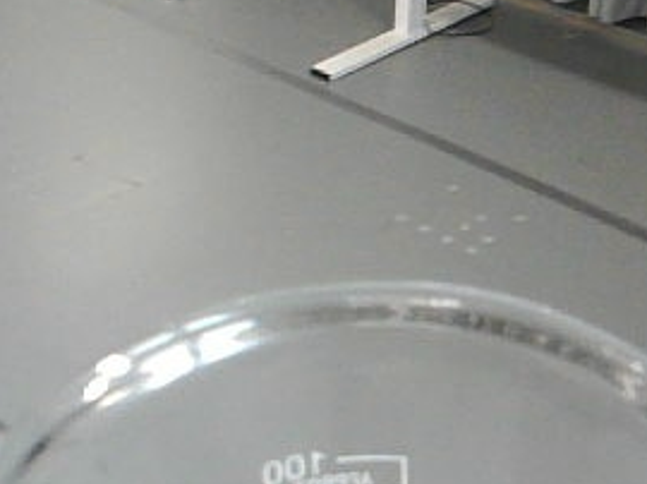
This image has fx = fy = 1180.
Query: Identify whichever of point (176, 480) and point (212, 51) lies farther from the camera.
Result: point (212, 51)
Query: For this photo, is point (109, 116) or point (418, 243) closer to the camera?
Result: point (418, 243)
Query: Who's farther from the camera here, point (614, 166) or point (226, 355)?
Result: point (614, 166)
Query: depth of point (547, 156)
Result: 2.47 metres
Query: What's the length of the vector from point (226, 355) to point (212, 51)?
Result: 2.78 metres
